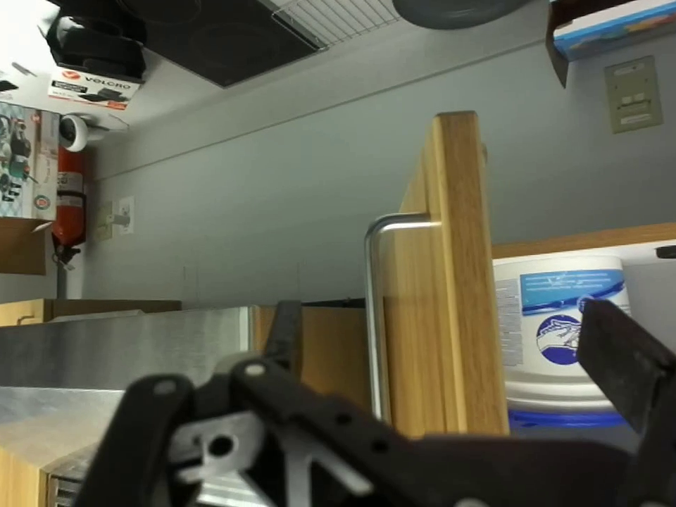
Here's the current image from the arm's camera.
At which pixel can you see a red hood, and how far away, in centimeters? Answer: not found
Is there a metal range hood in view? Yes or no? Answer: yes
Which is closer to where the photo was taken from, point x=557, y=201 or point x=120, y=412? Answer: point x=120, y=412
